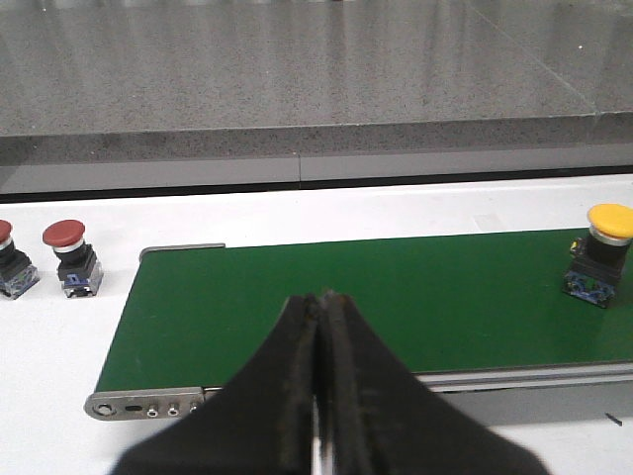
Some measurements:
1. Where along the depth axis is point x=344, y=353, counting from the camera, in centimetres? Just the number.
8.6
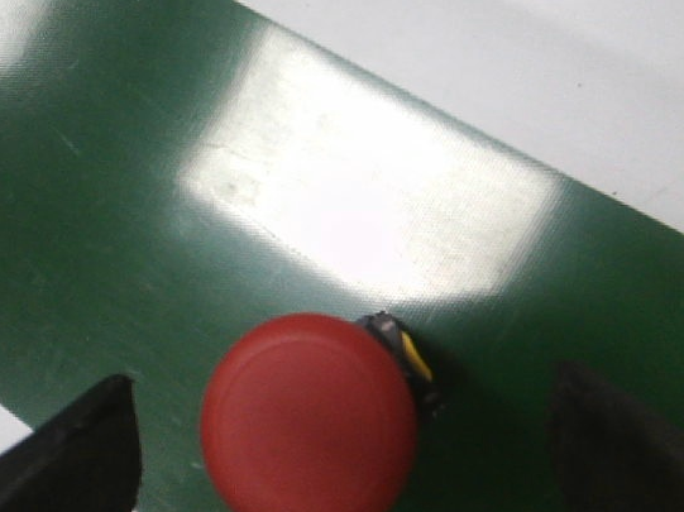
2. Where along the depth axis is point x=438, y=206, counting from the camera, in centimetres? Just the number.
17.9
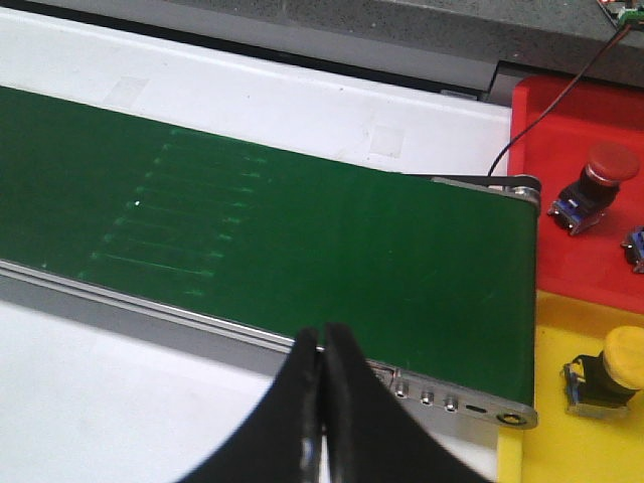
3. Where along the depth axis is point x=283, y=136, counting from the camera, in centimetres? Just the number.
48.9
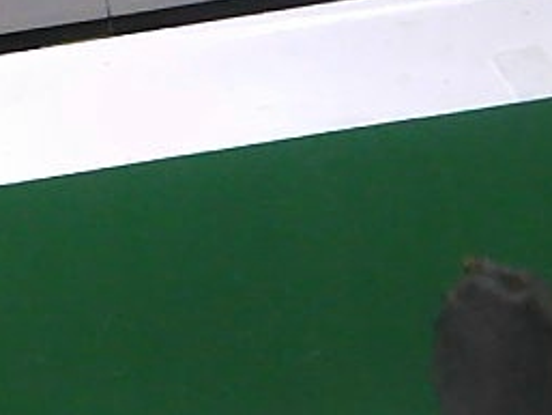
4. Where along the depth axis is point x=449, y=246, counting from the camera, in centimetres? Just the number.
42.5
